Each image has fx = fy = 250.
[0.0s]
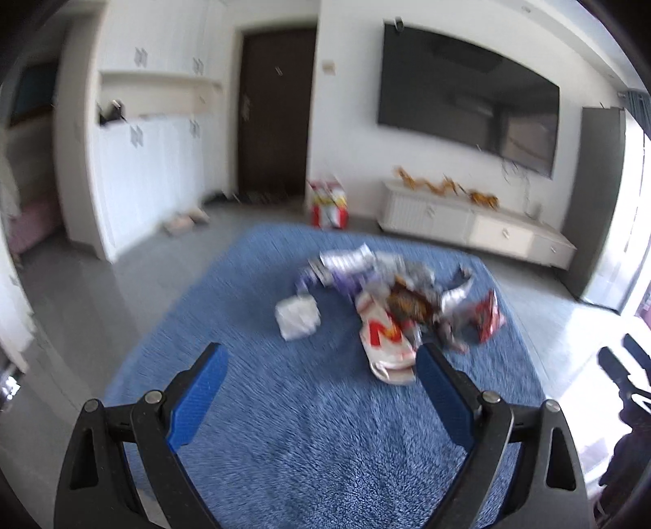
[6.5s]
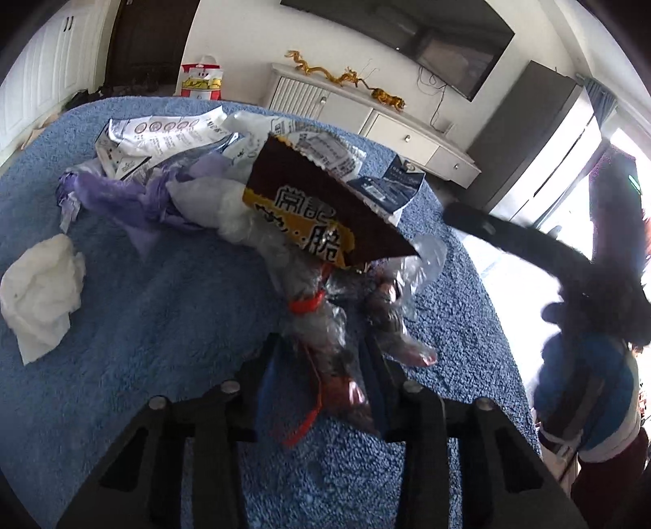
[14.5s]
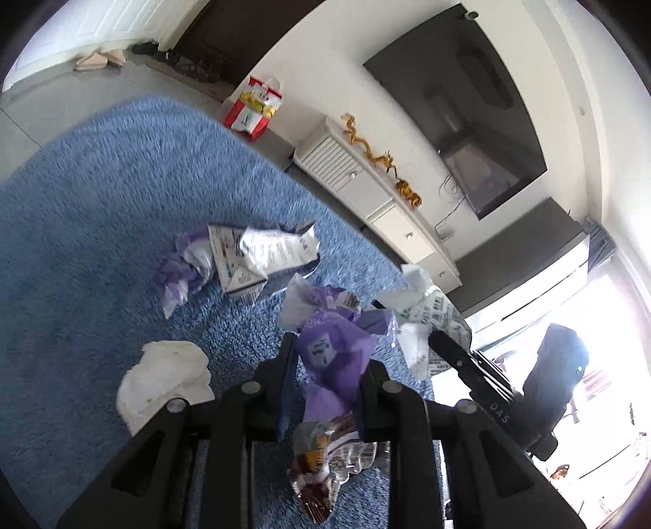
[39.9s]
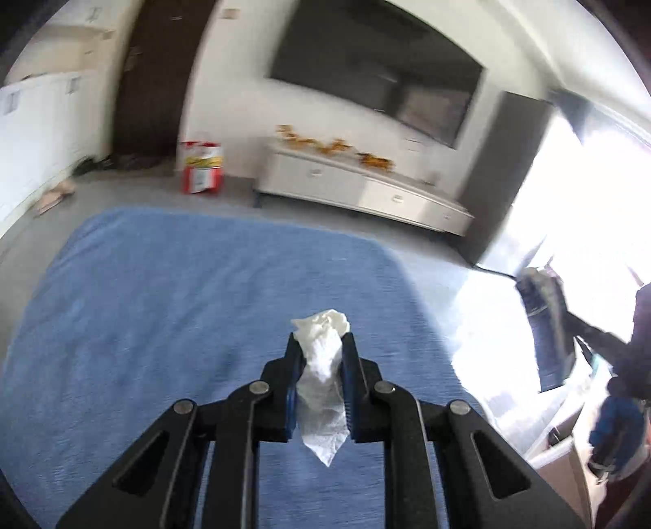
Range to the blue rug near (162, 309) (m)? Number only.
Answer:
0.25
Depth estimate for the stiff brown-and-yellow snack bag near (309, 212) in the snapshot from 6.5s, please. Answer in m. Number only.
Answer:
0.11
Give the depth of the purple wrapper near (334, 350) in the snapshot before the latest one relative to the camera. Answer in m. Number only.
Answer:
0.10
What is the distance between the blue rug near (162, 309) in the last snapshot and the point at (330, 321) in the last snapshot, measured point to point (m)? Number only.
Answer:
0.23
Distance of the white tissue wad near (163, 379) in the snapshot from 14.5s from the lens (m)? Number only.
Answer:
0.10
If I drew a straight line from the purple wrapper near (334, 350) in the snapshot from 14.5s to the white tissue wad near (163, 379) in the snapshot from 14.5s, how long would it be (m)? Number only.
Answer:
0.09
